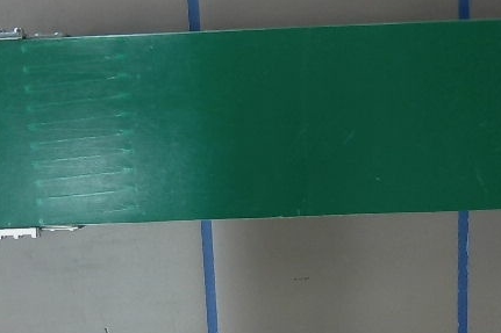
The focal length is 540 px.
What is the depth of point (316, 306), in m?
0.52
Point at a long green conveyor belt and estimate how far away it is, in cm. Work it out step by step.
Pixel: (421, 116)
Endpoints: (257, 30), (264, 216)
Size in the image = sqrt((264 - 257)^2 + (216 - 30)^2) = 186 px
Real size ≈ 14.6 cm
Depth = focal length * real size / size in the image = 540 * 14.6 / 186 = 42.4 cm
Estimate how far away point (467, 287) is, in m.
0.51
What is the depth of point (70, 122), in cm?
42.5
